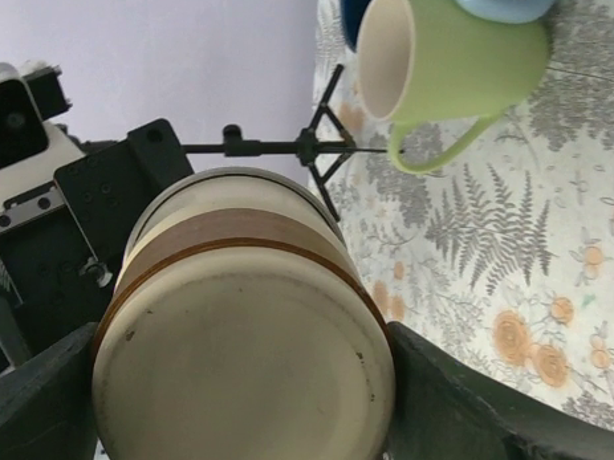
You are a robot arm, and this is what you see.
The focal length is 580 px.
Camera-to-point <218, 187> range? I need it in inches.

Roughly 6.4 inches.

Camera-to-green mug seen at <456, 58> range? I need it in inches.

Roughly 13.9 inches.

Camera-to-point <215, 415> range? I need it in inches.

Roughly 4.7 inches.

